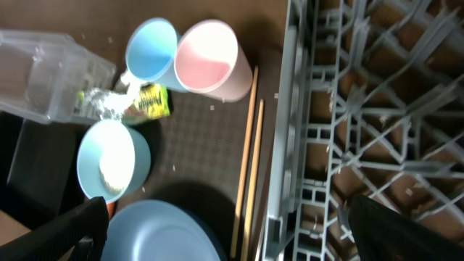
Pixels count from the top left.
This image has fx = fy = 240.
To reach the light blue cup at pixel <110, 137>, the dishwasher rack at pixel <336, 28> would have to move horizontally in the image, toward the left.
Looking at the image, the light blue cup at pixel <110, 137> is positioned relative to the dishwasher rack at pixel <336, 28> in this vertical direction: down.
